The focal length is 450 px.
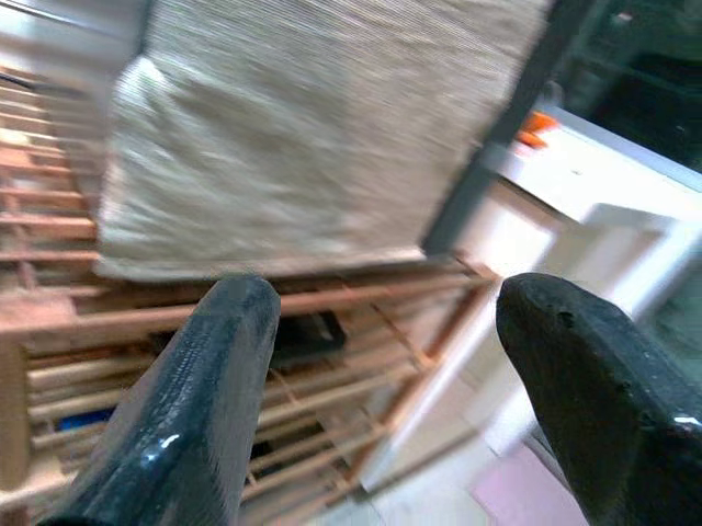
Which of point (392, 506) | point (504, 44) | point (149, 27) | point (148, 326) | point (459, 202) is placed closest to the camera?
point (149, 27)

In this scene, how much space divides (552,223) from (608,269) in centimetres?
36.4

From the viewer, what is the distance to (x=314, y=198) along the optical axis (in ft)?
1.19

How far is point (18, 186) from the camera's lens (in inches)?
15.19

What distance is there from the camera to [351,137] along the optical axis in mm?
346

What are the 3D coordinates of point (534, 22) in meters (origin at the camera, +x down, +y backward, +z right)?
(-0.218, -0.383, 0.164)

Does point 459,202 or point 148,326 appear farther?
point 459,202

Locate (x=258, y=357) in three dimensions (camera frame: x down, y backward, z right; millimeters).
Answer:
(19, -89, -19)

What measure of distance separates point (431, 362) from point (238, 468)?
733mm

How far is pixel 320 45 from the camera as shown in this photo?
0.29 m

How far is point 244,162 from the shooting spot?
12.08 inches

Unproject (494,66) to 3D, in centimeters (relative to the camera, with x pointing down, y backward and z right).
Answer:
(-18.0, -38.8, 12.9)

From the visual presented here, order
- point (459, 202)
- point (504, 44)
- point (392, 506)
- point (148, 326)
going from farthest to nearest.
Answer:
point (392, 506) → point (459, 202) → point (504, 44) → point (148, 326)

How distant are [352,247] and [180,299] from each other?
0.546 ft

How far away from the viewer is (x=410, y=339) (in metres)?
0.76

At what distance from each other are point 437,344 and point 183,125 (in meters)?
0.60

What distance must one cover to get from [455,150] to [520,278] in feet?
1.20

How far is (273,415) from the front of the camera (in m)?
0.56

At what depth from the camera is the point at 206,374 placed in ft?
0.20

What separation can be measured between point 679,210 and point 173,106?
0.92 m

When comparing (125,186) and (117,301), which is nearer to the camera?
(125,186)

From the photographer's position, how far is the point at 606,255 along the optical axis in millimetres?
847

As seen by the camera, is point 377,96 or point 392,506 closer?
point 377,96
